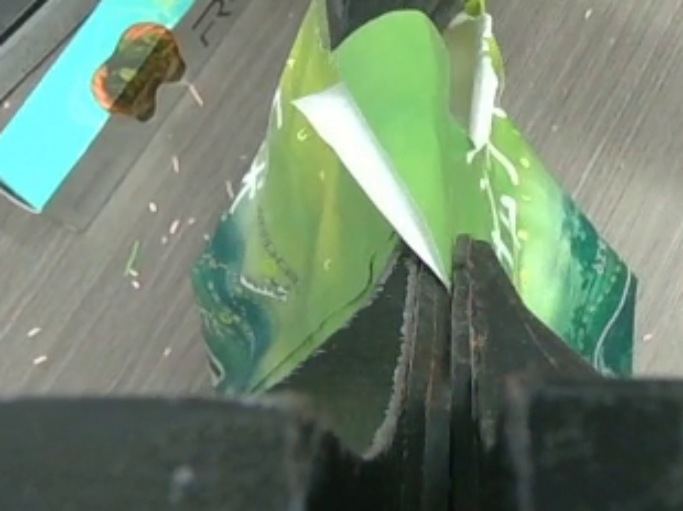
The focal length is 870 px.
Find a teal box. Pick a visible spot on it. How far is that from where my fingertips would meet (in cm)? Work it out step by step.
Where the fingertips would meet: at (447, 254), depth ≈ 14.9 cm
Teal box: at (84, 122), depth ≈ 40.1 cm
Ahead = object depth - fingertip depth = 40.1 - 14.9 = 25.2 cm
Right of the fingertips ≈ -17.4 cm
Down from the fingertips ≈ -3.0 cm
Total distance = sqrt(ahead^2 + right^2 + down^2) = sqrt(25.2^2 + (-17.4)^2 + (-3.0)^2) = 30.8 cm
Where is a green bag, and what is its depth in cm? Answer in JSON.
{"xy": [393, 148], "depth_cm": 14.2}
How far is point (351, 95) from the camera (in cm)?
15.1
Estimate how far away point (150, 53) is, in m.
0.412
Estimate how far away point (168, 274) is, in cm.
42.6
